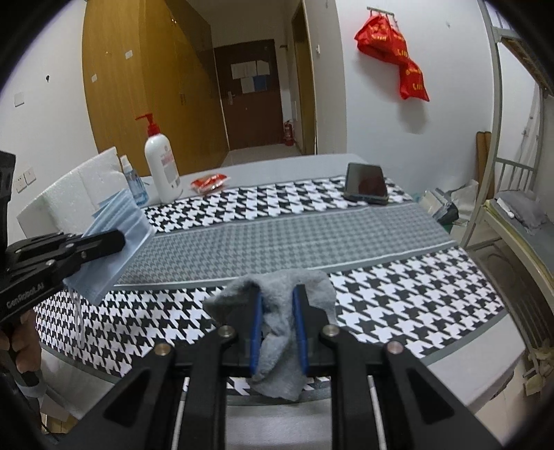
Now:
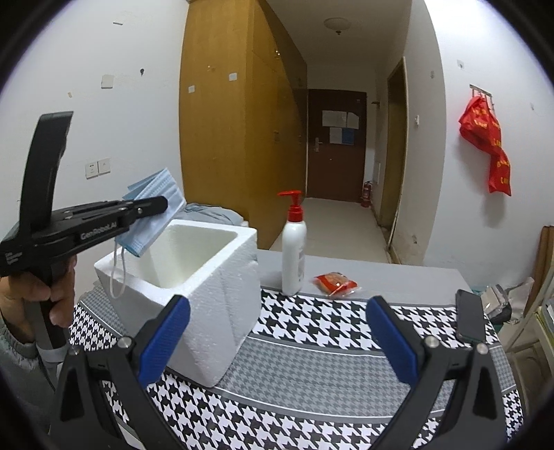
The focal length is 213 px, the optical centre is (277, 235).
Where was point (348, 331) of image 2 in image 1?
[213, 212]
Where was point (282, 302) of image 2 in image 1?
[161, 209]
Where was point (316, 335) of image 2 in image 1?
[183, 222]
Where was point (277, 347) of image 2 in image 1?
[149, 240]
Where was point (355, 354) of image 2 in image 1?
[216, 227]
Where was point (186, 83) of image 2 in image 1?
[88, 75]
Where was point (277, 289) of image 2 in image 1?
[158, 203]
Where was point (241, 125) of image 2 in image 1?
[142, 95]
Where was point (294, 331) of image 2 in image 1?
[166, 225]
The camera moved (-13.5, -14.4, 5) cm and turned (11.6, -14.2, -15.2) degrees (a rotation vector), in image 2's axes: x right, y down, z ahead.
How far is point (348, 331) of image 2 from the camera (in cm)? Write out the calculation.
In image 1: (213, 212)
Lens distortion: too large to triangulate
Estimated depth ≈ 31.7 cm
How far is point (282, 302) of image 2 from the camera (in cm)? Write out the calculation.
In image 1: (161, 209)
Lens distortion: too large to triangulate
Estimated depth ≈ 39.2 cm
